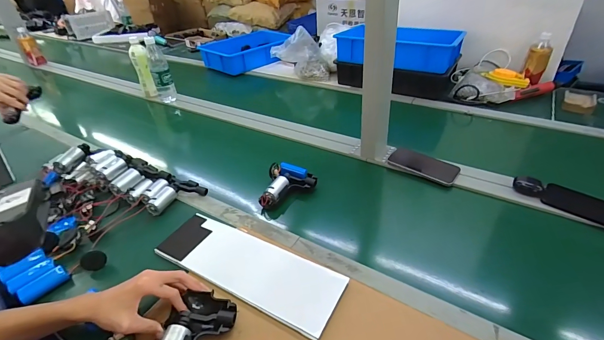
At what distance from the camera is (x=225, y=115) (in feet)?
3.770

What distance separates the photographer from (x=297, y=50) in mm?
1228

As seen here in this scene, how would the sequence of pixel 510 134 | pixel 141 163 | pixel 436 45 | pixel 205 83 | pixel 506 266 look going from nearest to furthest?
pixel 141 163
pixel 436 45
pixel 510 134
pixel 506 266
pixel 205 83

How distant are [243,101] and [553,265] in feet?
4.553

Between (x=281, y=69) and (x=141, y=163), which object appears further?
(x=281, y=69)

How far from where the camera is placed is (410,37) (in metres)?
1.050

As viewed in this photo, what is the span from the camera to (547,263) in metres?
1.063

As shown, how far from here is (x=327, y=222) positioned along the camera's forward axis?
1.046m

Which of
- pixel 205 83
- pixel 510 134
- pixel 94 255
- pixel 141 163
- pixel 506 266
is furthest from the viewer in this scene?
pixel 205 83

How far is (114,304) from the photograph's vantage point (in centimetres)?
44.2

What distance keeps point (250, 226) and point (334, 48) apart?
0.850m

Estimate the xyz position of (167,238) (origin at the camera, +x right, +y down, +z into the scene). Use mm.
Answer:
(-261, 133, 625)

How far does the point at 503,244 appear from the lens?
1.164 metres

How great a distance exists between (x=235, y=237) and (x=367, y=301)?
264mm

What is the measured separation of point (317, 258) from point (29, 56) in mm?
1915

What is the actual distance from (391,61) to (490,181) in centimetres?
34.5

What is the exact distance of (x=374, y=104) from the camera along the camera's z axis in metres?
0.718

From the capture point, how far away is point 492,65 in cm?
111.3

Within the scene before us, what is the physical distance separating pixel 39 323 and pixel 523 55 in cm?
137.7

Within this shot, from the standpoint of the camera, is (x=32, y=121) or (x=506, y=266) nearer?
(x=32, y=121)

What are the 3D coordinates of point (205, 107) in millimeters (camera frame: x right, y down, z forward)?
(-351, -229, 1167)

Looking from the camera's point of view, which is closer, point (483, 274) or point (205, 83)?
point (483, 274)

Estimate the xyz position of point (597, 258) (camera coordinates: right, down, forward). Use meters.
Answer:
(0.831, 0.248, 0.868)
